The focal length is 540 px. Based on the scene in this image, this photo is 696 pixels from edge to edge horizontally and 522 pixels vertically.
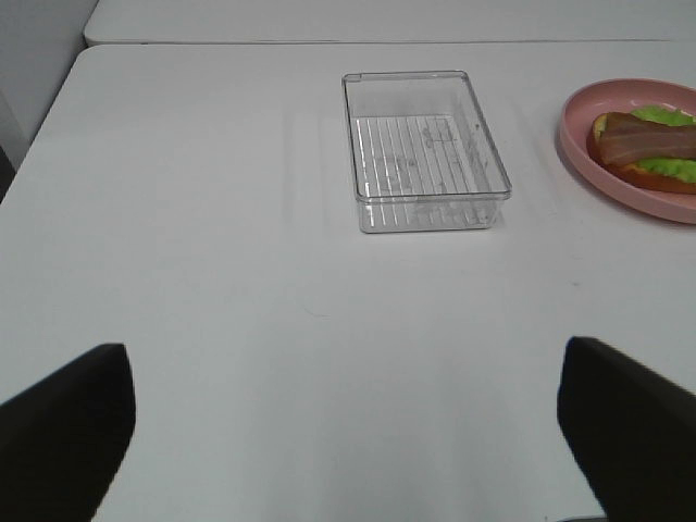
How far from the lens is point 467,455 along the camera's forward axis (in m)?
0.352

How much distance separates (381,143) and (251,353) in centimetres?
27.4

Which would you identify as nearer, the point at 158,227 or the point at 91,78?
the point at 158,227

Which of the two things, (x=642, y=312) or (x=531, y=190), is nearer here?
(x=642, y=312)

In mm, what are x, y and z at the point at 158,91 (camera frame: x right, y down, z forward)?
(-214, -166, 616)

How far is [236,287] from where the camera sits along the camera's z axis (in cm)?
43.8

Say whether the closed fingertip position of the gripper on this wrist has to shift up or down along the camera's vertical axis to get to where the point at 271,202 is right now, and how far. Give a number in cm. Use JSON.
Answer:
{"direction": "up", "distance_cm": 6.4}

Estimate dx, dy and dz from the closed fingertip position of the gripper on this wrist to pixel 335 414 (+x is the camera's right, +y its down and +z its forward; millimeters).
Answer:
(-7, 90, 247)

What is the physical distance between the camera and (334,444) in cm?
35.5

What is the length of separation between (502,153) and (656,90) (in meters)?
0.199

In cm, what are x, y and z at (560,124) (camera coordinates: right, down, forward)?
(22.2, -11.7, 55.9)

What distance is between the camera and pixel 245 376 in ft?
1.266

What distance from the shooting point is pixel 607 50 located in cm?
69.8

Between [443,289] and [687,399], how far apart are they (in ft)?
1.158

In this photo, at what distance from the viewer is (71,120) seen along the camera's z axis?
578mm

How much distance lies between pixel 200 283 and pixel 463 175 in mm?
273

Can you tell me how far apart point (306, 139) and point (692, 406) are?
507mm

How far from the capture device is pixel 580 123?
1.913 feet

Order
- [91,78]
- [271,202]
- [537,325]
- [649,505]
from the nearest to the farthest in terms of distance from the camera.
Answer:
[649,505] < [537,325] < [271,202] < [91,78]

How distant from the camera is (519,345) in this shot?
0.408 metres

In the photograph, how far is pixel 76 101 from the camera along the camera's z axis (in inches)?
23.63

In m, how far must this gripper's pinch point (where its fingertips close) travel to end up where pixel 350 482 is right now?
0.250

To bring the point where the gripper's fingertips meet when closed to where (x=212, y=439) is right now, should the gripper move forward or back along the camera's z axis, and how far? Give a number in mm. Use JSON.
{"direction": "forward", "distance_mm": 235}

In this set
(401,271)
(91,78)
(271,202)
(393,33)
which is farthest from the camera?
(393,33)

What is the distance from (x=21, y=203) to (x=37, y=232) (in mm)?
43

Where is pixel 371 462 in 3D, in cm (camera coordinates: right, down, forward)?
(1.6, 14.5, 34.7)
